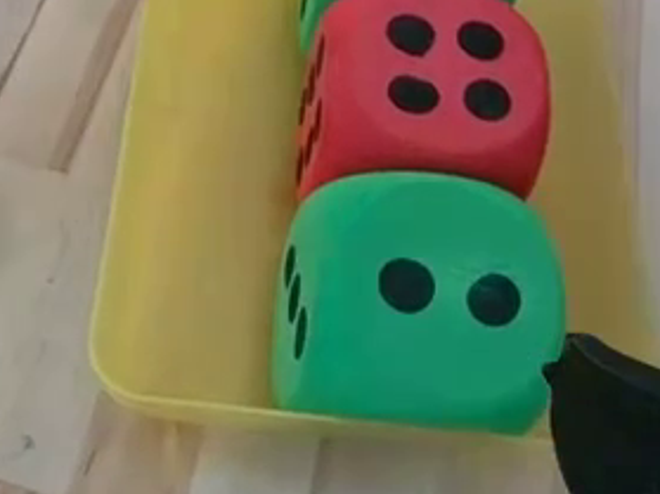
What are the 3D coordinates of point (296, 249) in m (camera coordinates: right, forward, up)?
(-0.013, 0.273, -0.001)

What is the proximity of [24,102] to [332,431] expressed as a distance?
204 mm

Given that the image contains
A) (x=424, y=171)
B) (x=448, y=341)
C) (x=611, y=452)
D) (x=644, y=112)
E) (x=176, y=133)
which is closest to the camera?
(x=611, y=452)

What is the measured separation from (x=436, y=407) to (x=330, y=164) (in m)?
0.094

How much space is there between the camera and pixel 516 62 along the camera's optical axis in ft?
0.941

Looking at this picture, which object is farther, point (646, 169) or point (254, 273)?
point (646, 169)

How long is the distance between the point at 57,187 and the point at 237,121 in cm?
8.7

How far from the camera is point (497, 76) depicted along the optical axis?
0.283 m

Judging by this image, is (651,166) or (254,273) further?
(651,166)

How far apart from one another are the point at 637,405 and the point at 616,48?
35.8 cm

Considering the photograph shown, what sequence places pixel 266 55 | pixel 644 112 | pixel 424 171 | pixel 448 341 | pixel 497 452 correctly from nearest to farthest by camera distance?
pixel 448 341
pixel 424 171
pixel 497 452
pixel 266 55
pixel 644 112

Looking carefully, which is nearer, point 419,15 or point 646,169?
point 419,15

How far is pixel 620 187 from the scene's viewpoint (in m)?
0.296

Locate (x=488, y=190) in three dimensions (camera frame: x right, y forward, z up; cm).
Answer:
(4.9, 25.8, 1.8)

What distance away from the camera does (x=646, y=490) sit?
0.301ft

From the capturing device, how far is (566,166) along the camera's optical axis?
31.2cm

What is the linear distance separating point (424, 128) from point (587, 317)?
8.9 centimetres

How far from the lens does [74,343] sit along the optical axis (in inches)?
11.62

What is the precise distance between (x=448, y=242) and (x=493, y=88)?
0.066 m

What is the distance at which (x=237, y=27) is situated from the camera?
1.220 ft

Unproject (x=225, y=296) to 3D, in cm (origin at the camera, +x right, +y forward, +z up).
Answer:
(-4.4, 31.5, -2.0)

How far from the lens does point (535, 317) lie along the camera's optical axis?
24.7 centimetres

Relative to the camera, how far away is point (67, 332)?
0.296 meters
